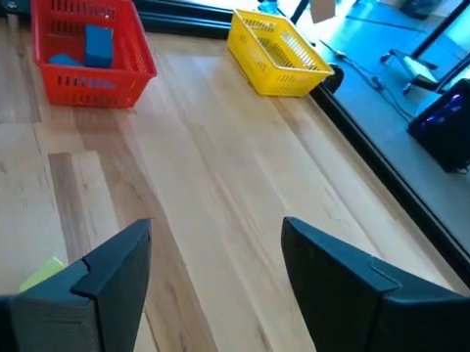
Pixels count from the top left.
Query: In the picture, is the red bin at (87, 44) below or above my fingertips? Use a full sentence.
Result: In the picture, the red bin at (87, 44) is above the fingertips.
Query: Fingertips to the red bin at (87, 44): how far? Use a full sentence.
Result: The red bin at (87, 44) is located 0.326 m from the end effector's fingertips.
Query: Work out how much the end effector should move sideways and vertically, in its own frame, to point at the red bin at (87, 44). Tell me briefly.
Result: Move the gripper 0.127 m left and 0.070 m up.
